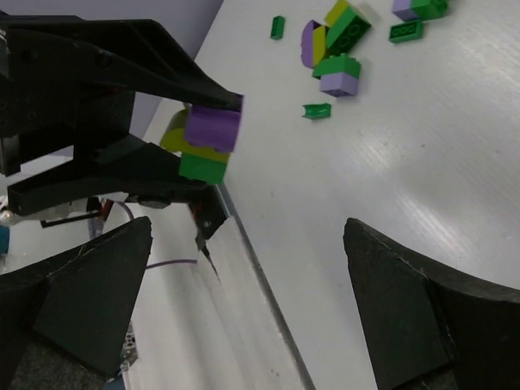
Nudging the green brick located at (410,30) so it sits nearer the image's vertical centre line means moving it which way, left or right?
Answer:
Left
Which side edge of the image is the green brick located at (410,30) close to, right or left?
Answer:
Right
